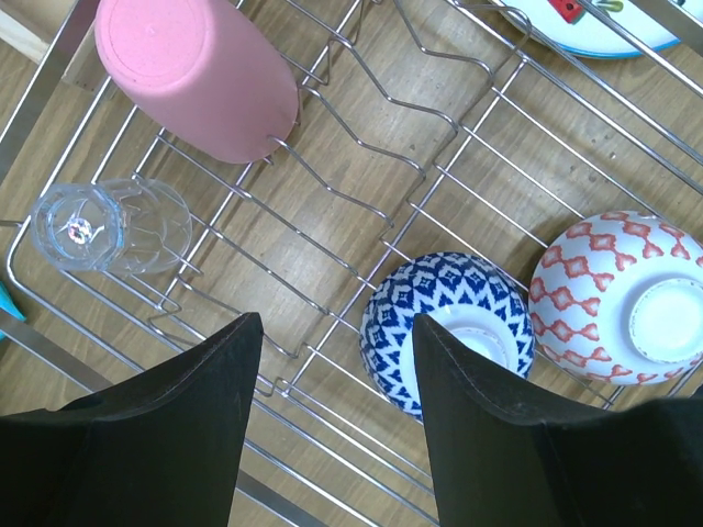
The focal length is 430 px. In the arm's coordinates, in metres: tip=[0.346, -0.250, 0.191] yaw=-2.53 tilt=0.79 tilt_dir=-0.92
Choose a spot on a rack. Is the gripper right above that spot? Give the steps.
Rack: pixel (499, 137)
Spot straight below the gripper: (355, 275)
Error right in the image ≈ 0.103 m
Error up in the image ≈ 0.098 m
Image right, in the arm's axes = (cos(yaw), sin(yaw)) = (cos(-2.53), sin(-2.53)) = (-0.819, -0.574)
Image up, in the arm's axes = (-sin(yaw), cos(yaw)) = (0.574, -0.819)
Move = error right × image right + error up × image up = 0.103 × (-0.819, -0.574) + 0.098 × (0.574, -0.819) = (-0.028, -0.139) m
Target = tip + move = (0.346, -0.250) + (-0.028, -0.139) = (0.318, -0.389) m
Distance to move = √((-0.028)² + (-0.139)²) = 0.142 m
Lined up (within 0.02 m)? 0.142 ≥ 0.02, so no
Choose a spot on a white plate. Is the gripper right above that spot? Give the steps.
White plate: pixel (587, 37)
Spot straight below the gripper: (355, 275)
Error right in the image ≈ 0.157 m
Error up in the image ≈ 0.161 m
Image right, in the arm's axes = (cos(yaw), sin(yaw)) = (cos(-2.53), sin(-2.53)) = (-0.819, -0.574)
Image up, in the arm's axes = (-sin(yaw), cos(yaw)) = (0.574, -0.819)
Move = error right × image right + error up × image up = 0.157 × (-0.819, -0.574) + 0.161 × (0.574, -0.819) = (-0.036, -0.222) m
Target = tip + move = (0.346, -0.250) + (-0.036, -0.222) = (0.310, -0.472) m
Distance to move = √((-0.036)² + (-0.222)²) = 0.225 m
Lined up (within 0.02 m)? 0.225 ≥ 0.02, so no
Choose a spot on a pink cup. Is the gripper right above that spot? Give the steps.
Pink cup: pixel (189, 59)
Spot straight below the gripper: (355, 275)
Error right in the image ≈ -0.063 m
Error up in the image ≈ 0.102 m
Image right, in the arm's axes = (cos(yaw), sin(yaw)) = (cos(-2.53), sin(-2.53)) = (-0.819, -0.574)
Image up, in the arm's axes = (-sin(yaw), cos(yaw)) = (0.574, -0.819)
Move = error right × image right + error up × image up = -0.063 × (-0.819, -0.574) + 0.102 × (0.574, -0.819) = (0.110, -0.047) m
Target = tip + move = (0.346, -0.250) + (0.110, -0.047) = (0.456, -0.297) m
Distance to move = √(0.110² + (-0.047)²) = 0.120 m
Lined up (within 0.02 m)? 0.120 ≥ 0.02, so no
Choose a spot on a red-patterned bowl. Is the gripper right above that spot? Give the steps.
Red-patterned bowl: pixel (616, 288)
Spot straight below the gripper: (355, 275)
Error right in the image ≈ 0.151 m
Error up in the image ≈ -0.001 m
Image right, in the arm's axes = (cos(yaw), sin(yaw)) = (cos(-2.53), sin(-2.53)) = (-0.819, -0.574)
Image up, in the arm's axes = (-sin(yaw), cos(yaw)) = (0.574, -0.819)
Move = error right × image right + error up × image up = 0.151 × (-0.819, -0.574) + (-0.001) × (0.574, -0.819) = (-0.124, -0.086) m
Target = tip + move = (0.346, -0.250) + (-0.124, -0.086) = (0.222, -0.336) m
Distance to move = √((-0.124)² + (-0.086)²) = 0.151 m
Lined up (within 0.02 m)? 0.151 ≥ 0.02, so no
